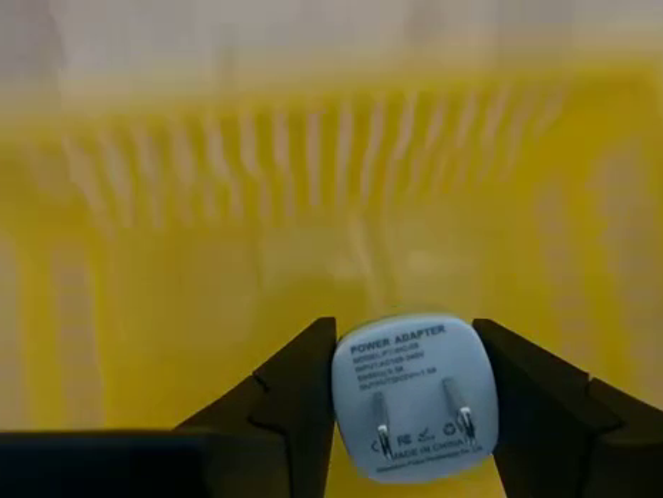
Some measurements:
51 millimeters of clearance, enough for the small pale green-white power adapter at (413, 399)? yes
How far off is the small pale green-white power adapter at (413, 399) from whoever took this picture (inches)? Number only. 3
